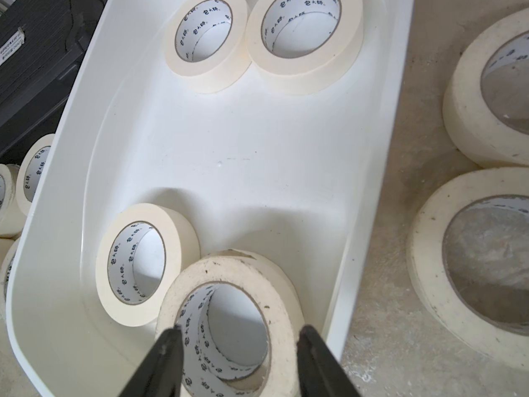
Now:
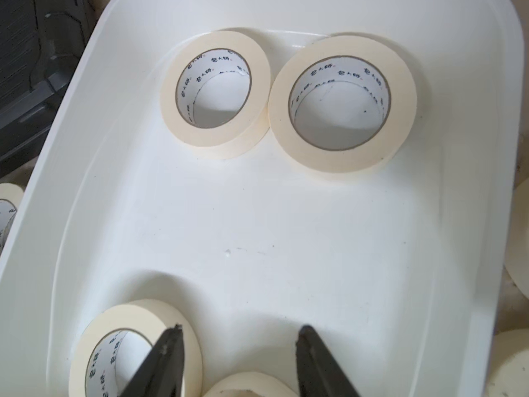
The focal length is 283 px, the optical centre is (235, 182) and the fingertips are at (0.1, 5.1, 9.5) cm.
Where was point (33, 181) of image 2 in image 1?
[64, 118]
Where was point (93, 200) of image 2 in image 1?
[113, 135]
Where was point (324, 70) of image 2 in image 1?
[292, 1]
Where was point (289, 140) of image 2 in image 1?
[262, 57]
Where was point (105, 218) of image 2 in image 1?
[124, 152]
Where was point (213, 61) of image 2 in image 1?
[205, 14]
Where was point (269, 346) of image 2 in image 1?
[253, 231]
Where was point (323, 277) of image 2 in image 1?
[296, 169]
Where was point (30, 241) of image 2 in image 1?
[63, 169]
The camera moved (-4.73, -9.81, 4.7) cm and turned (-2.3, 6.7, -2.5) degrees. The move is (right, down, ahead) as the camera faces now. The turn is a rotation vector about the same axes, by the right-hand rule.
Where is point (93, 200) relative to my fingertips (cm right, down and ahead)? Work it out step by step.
Same point in image 1: (113, 135)
Lens distortion: small
Without the rotation = (113, 135) rotated by (2.3, -6.7, 2.5) degrees = (73, 114)
Shift in y = 114 - 200 = -86 px
Pixels from centre = 114 - 182 = -68 px
Depth = (focal length * move down - pixels from centre * move ahead) / shift = (283 * (-9.81) - (-68) * 4.7) / (-86) = (-2776.23 - (-319.6)) / (-86) = -2456.63 / (-86) = 28.6 cm
Right of the camera = (x - centre x) * depth / focal length = (93 - 235) * 28.6 / 283 = -14.4 cm
Down from the camera = (y - centre y) * depth / focal length = (200 - 182) * 28.6 / 283 = 1.8 cm
Offset = (right, down, depth) - fingertips = (-14.4, 1.8, 28.6) - (0.1, 5.1, 9.5) = (-14.5, -3.3, 19.1) cm
Would the fingertips close on that exact spot? no
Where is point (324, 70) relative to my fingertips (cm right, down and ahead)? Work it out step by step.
Same point in image 1: (292, 1)
Lens distortion: small, but non-square pixels can throw off triangulation
Depth: about 26.0 cm
Right of the camera: about 8.2 cm
Down from the camera: about -9.6 cm
Offset = (right, down, depth) - fingertips = (8.2, -9.6, 26.0) - (0.1, 5.1, 9.5) = (8.1, -14.7, 16.5) cm
Would the fingertips close on that exact spot? no
